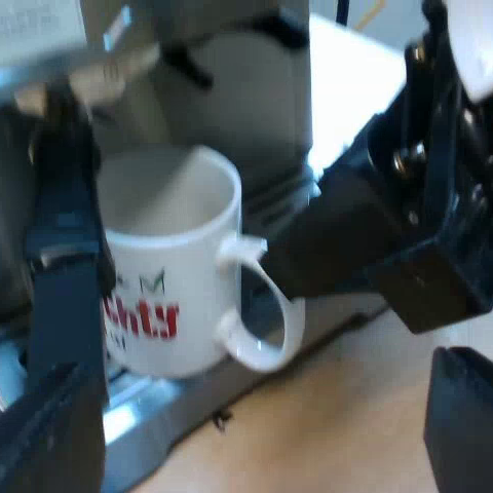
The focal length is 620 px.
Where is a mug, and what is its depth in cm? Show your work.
Position in the image: (168, 199)
Edges: (196, 147), (206, 368)
Apparent size = √((206 − 196)² + (368 − 147)²) = 221 px
Actual size ≈ 11.7 cm
Distance from the camera = focal length × actual size ÷ apparent size = 620 × 11.7 ÷ 221 = 32.8 cm
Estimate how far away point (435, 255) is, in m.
0.13
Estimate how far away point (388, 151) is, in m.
0.18
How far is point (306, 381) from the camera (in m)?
0.40
